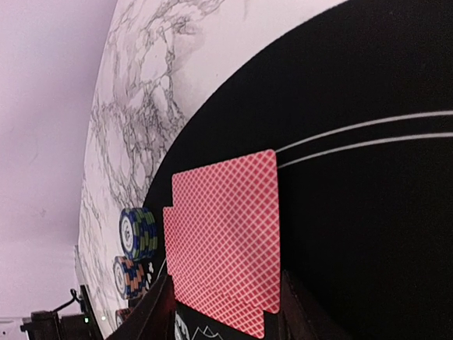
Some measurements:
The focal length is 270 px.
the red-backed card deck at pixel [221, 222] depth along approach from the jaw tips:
34 mm.
